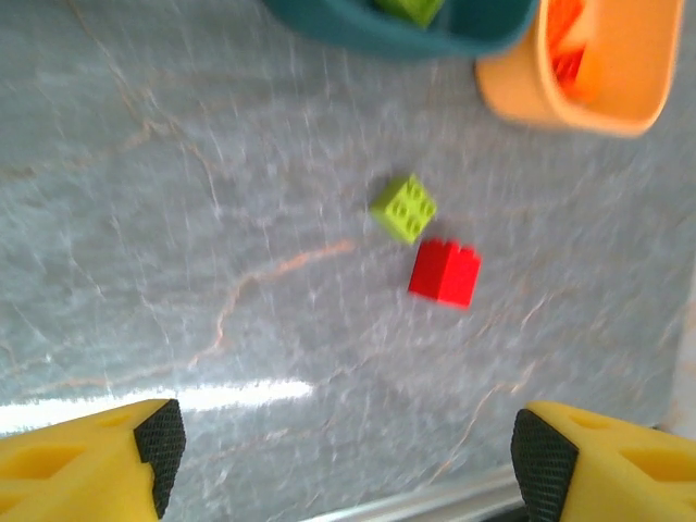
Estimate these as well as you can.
1. Is the width of the green brick at (405, 207) larger than 4.8 centimetres? Write 1 for yes and 0 for no.
0
2. Hey, can you tell me if the red lego at (446, 271) is narrower than 5.5 centimetres? Write 1 for yes and 0 for no.
1
